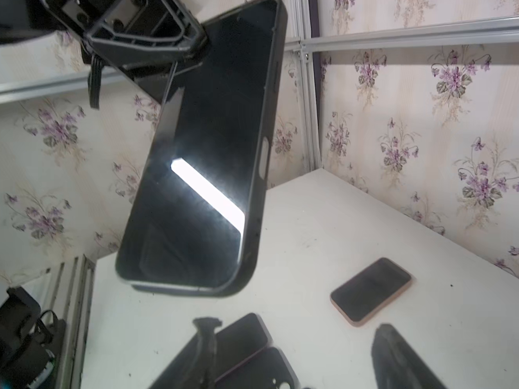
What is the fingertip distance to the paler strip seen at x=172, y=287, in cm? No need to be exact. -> 5
